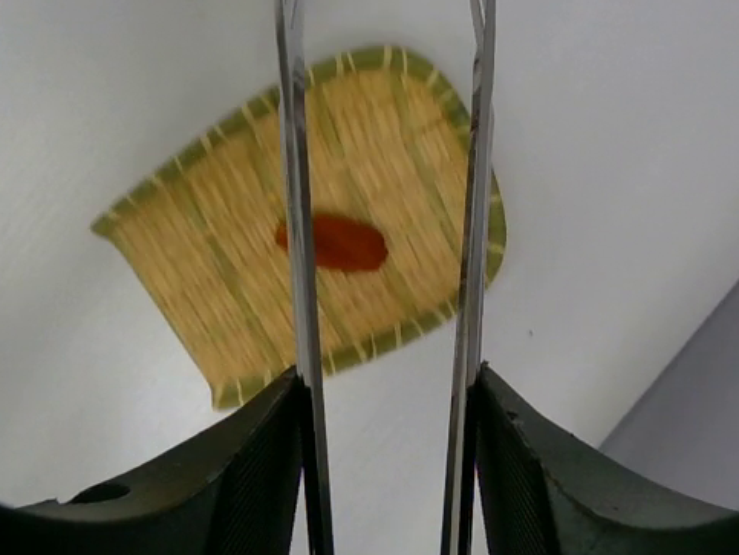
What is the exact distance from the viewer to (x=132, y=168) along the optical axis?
339mm

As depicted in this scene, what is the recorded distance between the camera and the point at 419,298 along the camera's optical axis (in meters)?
0.37

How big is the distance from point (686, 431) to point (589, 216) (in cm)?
20.5

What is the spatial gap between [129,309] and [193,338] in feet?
0.15

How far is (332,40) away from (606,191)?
0.703 feet

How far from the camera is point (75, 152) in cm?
33.0

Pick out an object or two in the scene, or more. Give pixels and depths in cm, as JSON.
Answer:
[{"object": "mat", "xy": [204, 274], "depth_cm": 34.2}]

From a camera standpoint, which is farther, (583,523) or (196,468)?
(196,468)

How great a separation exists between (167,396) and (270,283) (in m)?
0.10

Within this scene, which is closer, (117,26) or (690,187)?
(117,26)

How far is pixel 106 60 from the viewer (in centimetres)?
32.5

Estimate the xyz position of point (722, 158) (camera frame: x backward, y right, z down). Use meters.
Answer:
(-0.437, 0.266, -0.090)

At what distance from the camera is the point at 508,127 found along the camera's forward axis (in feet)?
1.27

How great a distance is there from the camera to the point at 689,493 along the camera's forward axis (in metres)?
0.44

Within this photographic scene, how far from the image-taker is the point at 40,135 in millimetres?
325

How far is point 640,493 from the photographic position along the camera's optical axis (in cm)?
7.3

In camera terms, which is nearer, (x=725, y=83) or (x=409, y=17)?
(x=409, y=17)

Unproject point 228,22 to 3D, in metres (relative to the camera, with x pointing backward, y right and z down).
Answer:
(-0.335, -0.077, -0.140)
